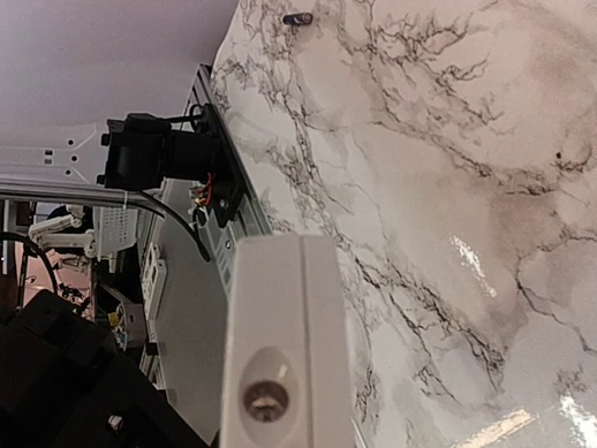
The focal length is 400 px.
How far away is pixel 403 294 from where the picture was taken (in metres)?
0.229

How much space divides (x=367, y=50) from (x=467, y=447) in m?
0.263

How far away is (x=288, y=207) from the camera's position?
13.70 inches

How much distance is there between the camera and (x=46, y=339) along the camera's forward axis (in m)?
0.103

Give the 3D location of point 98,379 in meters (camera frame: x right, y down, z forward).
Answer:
(-0.066, 0.053, 0.115)

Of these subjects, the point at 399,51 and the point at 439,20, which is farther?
the point at 399,51

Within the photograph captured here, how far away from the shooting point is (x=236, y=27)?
493 mm

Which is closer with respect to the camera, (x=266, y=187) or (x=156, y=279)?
(x=266, y=187)

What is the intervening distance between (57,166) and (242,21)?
298 mm

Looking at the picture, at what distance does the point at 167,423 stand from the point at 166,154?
372mm

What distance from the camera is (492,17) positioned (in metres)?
0.178

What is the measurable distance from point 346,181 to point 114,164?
264 mm

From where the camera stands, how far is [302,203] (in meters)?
0.330

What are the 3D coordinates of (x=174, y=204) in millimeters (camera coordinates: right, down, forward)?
(-218, -35, 678)

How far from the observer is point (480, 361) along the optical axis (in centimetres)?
17.9

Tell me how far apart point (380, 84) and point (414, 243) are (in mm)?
110

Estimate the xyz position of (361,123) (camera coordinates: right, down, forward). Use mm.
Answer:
(44, -70, 271)

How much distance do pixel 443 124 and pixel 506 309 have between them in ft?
0.346

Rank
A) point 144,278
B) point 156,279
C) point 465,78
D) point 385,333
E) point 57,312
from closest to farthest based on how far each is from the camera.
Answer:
point 57,312
point 465,78
point 385,333
point 156,279
point 144,278

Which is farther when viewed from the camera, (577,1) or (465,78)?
(465,78)

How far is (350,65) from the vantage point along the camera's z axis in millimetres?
282

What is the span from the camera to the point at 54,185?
65.2cm

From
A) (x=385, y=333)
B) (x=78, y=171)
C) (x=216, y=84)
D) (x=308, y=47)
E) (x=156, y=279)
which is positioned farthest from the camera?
(x=156, y=279)
